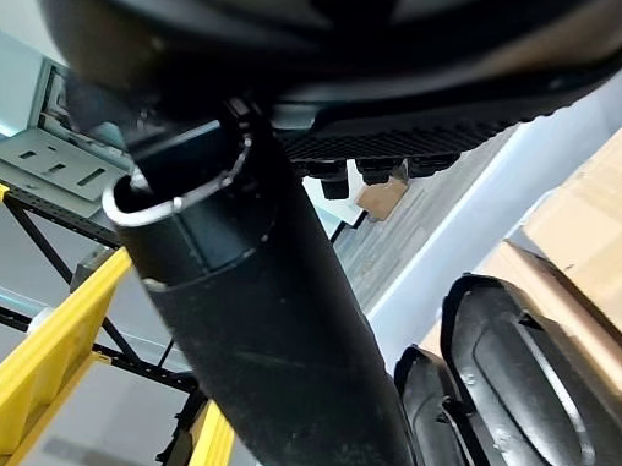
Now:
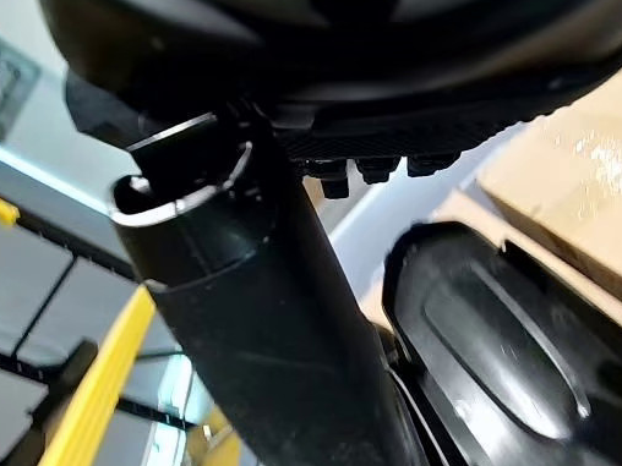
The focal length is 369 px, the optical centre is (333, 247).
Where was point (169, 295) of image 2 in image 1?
on the gripper
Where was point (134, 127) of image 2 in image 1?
on the gripper
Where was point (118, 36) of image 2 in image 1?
on the gripper
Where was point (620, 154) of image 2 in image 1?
out of view
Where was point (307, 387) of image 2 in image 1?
on the gripper
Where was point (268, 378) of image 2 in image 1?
on the gripper
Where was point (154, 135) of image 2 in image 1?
on the gripper
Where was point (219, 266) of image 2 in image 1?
on the gripper
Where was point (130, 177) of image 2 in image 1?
on the gripper
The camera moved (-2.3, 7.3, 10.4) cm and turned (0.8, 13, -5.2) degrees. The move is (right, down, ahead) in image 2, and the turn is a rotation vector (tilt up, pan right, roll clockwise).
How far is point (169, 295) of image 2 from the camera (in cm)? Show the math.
In image 1: it moves with the camera, so can't triangulate
Estimated depth ~ 5.9 cm
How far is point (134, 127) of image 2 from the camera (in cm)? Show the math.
In image 1: it moves with the camera, so can't triangulate
Estimated depth ~ 6.0 cm
